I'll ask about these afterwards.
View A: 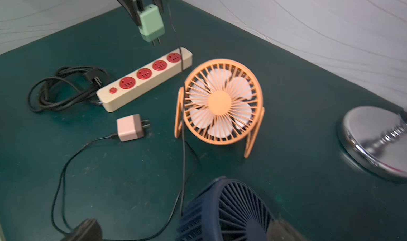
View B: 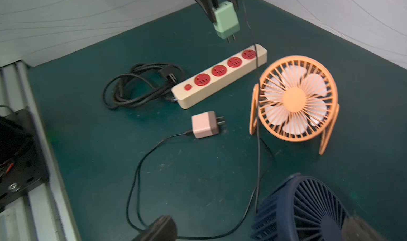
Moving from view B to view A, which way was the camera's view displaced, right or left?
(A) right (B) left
A
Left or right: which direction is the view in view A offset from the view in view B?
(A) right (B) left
A
